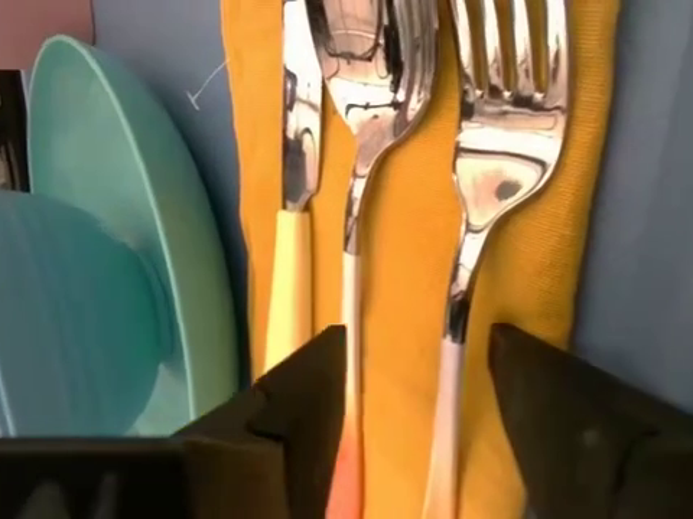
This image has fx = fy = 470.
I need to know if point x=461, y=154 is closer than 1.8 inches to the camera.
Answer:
No
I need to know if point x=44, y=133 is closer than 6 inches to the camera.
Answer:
No
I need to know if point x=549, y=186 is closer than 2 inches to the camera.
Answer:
No
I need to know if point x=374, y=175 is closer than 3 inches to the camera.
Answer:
No
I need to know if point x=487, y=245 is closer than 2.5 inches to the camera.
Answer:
No
